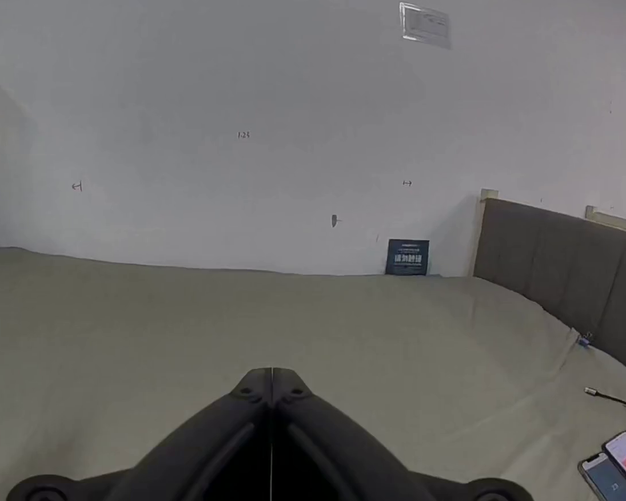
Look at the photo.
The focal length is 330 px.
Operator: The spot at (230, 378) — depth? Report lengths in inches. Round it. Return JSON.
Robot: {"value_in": 20}
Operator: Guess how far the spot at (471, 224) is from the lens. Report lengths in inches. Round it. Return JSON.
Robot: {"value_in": 49}
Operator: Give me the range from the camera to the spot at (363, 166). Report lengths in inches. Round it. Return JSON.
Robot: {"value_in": 44}
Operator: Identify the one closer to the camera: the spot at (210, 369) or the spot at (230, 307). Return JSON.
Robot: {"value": "spot at (210, 369)"}
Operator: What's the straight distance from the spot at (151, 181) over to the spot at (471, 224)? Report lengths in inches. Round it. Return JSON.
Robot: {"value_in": 49}
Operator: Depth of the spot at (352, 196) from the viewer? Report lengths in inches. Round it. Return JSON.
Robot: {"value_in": 45}
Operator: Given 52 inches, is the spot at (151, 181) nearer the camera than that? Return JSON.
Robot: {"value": true}
